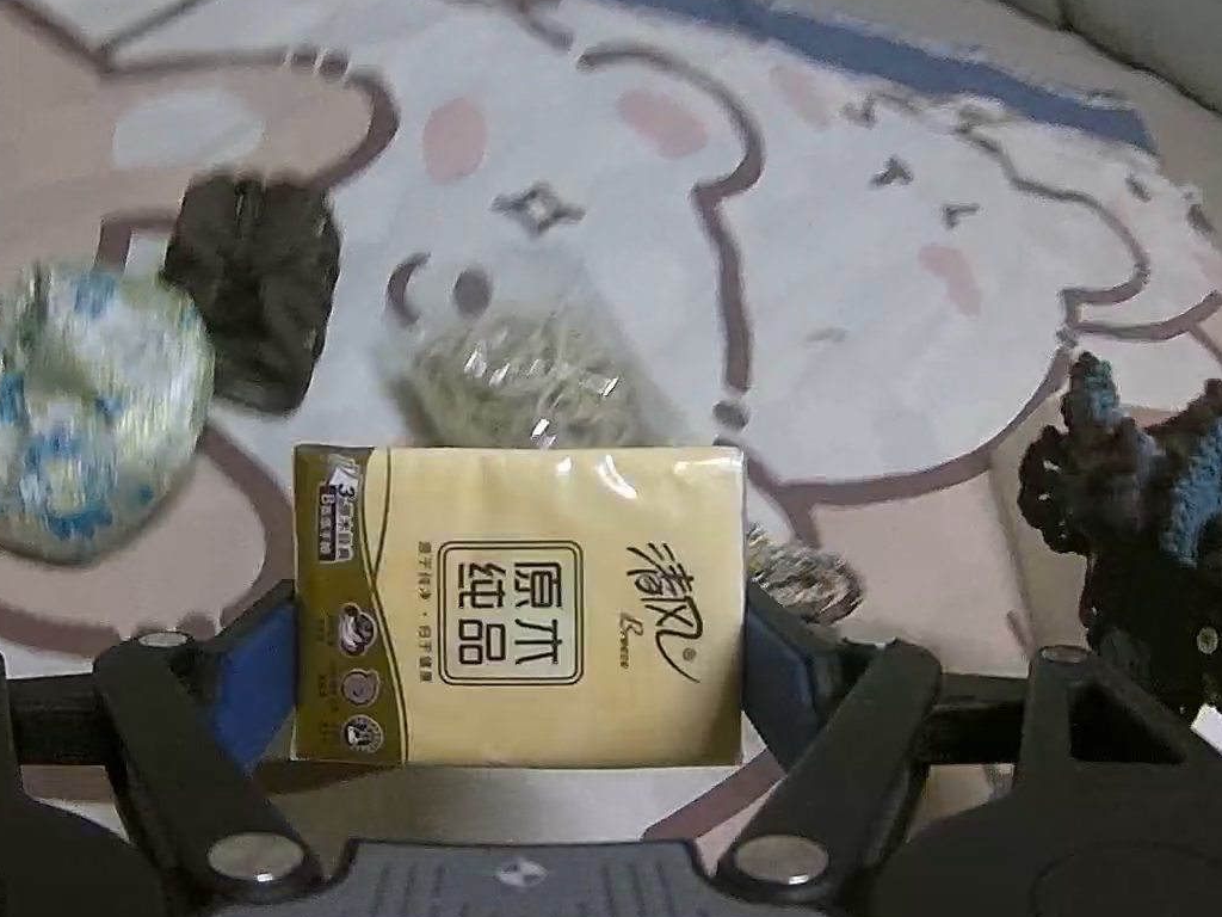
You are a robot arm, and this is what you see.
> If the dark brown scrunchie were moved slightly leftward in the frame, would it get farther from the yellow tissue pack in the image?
Yes
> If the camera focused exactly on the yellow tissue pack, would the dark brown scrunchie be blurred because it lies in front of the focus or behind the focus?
Behind the focus
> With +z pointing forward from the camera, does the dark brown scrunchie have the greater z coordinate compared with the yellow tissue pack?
Yes
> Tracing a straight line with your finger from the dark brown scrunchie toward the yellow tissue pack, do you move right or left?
Right
